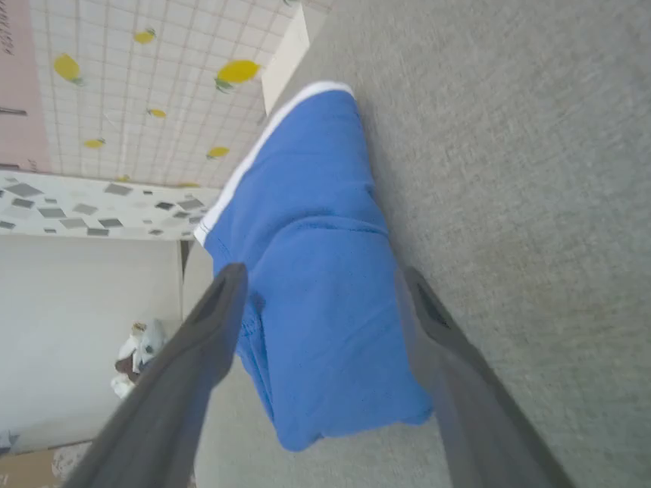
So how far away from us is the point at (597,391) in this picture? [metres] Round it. That's 0.11 metres.
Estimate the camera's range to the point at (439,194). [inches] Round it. 7 inches or so.
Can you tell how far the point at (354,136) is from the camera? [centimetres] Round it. Roughly 20 centimetres.
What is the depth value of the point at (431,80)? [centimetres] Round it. Approximately 17 centimetres.
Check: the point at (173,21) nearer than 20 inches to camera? nope
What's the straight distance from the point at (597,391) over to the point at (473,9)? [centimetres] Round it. Straight line: 15 centimetres.
